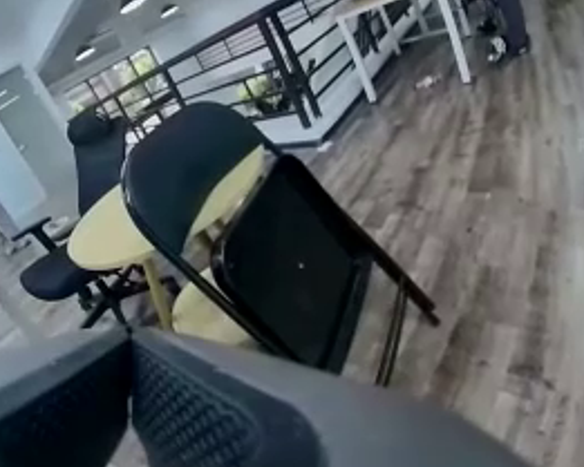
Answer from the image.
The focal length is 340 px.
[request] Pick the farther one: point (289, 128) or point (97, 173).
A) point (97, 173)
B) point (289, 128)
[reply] B
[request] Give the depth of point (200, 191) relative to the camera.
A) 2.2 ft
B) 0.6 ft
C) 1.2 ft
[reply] A
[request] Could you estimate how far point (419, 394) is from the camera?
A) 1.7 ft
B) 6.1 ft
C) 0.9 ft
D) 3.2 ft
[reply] D
